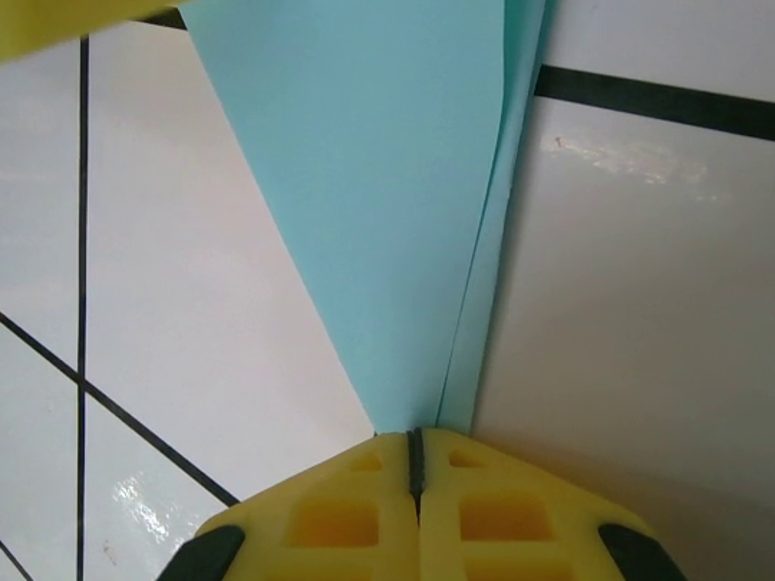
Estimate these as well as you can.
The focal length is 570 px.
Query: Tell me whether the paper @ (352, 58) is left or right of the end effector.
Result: Hmm, left.
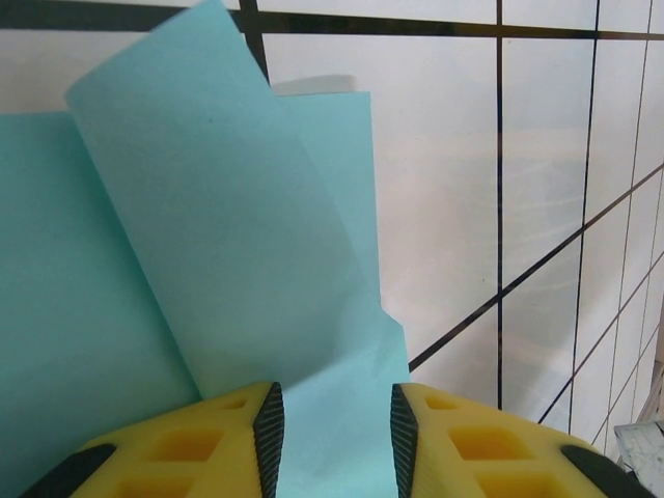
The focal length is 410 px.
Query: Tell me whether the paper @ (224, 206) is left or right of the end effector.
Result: Hmm, left.
